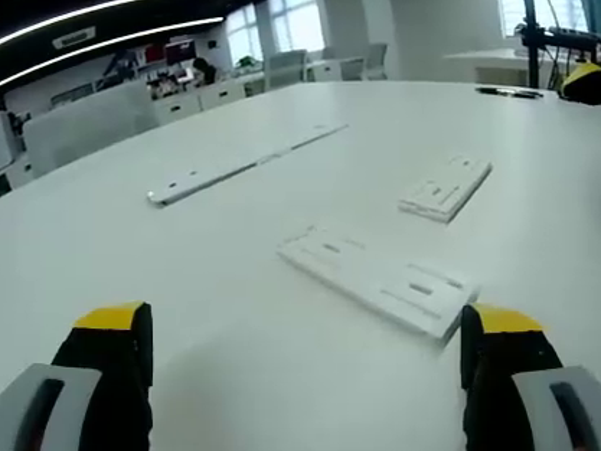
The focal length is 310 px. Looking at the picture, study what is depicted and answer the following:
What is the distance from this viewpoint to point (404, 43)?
413.9 centimetres

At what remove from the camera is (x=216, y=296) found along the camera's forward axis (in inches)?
6.87

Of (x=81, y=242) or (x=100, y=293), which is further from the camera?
(x=81, y=242)

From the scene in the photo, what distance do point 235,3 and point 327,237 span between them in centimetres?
685.4

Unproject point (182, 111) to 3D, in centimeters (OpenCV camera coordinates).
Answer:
(-99.8, -92.7, 229.5)

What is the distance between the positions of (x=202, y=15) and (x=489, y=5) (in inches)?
212.56

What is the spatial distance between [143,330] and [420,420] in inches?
4.19

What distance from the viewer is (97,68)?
429.8 centimetres

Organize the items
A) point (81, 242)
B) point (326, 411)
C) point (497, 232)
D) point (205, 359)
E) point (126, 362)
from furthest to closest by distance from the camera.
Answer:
point (81, 242), point (497, 232), point (205, 359), point (326, 411), point (126, 362)

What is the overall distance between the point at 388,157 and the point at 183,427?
301 millimetres

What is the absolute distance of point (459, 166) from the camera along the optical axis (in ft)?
0.837

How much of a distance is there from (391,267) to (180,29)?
6804mm

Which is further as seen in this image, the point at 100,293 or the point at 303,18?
the point at 303,18

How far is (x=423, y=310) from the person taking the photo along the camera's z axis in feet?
0.452

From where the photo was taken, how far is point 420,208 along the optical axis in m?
0.212

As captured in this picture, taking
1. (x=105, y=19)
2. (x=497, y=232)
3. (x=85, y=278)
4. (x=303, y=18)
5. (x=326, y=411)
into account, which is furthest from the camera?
(x=303, y=18)

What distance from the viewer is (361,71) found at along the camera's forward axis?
3.180m

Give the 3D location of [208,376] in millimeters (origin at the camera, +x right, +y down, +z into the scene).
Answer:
(-42, 71, 125)

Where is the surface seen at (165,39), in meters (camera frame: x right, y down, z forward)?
(-2.824, -3.700, 4.953)

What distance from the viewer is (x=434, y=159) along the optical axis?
0.940 feet

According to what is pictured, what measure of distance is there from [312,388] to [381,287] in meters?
0.067

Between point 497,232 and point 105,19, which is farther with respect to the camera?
point 105,19

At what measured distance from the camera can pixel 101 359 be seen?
0.232 ft
